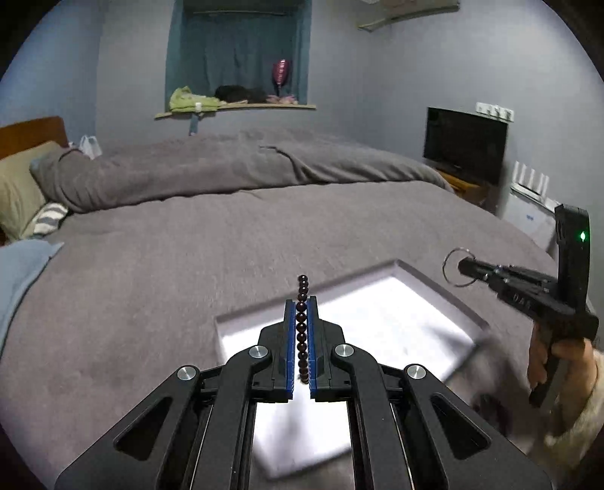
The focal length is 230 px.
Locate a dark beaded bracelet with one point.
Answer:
[302,298]

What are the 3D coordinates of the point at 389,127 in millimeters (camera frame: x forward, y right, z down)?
(2106, 931, -1284)

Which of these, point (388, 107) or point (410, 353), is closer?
point (410, 353)

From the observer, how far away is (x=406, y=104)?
1789mm

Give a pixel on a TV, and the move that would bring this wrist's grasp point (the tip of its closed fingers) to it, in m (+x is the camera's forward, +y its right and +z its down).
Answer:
(466, 147), offset (1.082, 1.154, -0.745)

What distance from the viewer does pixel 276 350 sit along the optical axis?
84 mm

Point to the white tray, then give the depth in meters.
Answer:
(442, 293), 0.285 meters

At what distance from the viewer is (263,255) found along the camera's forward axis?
0.430 m

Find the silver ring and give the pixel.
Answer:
(449, 260)

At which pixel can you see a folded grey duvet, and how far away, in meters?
(227,166), 0.736 meters

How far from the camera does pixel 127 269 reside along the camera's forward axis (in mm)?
366

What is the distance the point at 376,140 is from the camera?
7.687 feet

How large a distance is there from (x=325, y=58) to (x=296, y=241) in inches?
97.51

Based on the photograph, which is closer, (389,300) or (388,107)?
(389,300)

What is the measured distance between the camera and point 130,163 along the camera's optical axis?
74.0 centimetres

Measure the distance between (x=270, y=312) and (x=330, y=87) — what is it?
2584 millimetres

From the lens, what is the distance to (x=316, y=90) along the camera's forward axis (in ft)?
6.746

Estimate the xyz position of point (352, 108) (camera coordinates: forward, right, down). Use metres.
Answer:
(2.284, 0.574, -1.612)

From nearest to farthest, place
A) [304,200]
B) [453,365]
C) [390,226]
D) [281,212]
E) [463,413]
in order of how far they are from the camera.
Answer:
1. [463,413]
2. [453,365]
3. [390,226]
4. [281,212]
5. [304,200]

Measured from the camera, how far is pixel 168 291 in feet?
1.076

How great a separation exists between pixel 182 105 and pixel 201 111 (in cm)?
19.4

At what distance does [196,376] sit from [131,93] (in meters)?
2.518
